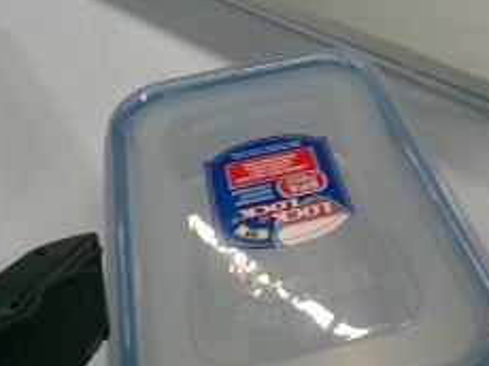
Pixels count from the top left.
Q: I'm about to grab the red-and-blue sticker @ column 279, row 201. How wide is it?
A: approximately 0.037m
